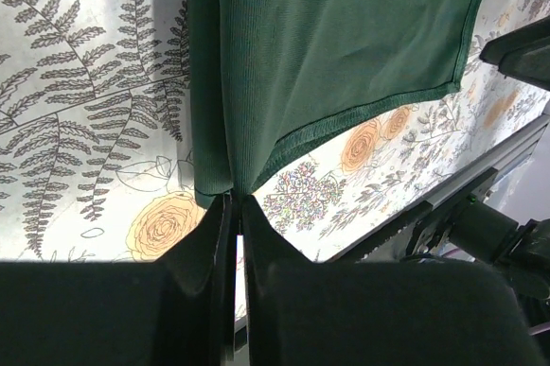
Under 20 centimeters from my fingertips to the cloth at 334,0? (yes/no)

Yes

